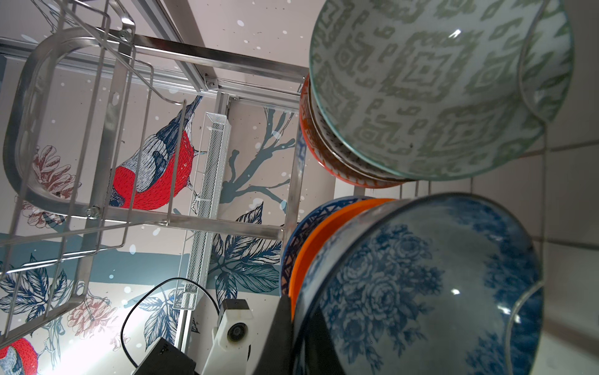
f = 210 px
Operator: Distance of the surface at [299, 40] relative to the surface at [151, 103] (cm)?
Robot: 47.3
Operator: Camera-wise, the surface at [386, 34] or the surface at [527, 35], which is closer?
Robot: surface at [527, 35]
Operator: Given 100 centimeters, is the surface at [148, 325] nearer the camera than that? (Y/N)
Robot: Y.
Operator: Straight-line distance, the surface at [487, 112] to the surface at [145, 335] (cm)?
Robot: 83.1
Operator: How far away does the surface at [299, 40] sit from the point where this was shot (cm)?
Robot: 42.7
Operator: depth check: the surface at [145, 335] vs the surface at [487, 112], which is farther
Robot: surface at [145, 335]
